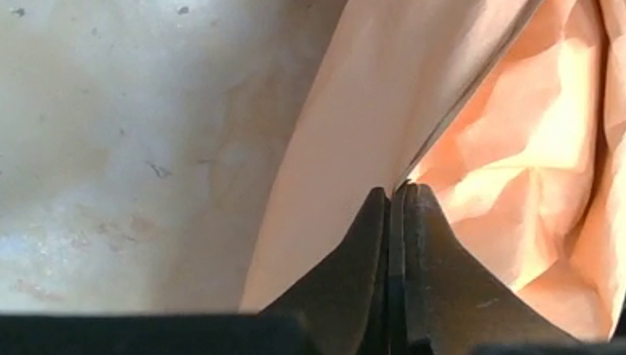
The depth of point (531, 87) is 6.1 in.
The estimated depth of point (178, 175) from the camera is 7.3 in.
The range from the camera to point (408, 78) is 6.1 in.
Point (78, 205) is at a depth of 6.8 in.
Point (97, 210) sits 7.0 in from the camera.
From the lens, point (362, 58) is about 6.5 in away.
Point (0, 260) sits 6.6 in from the camera.
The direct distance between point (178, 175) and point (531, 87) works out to 3.6 in.
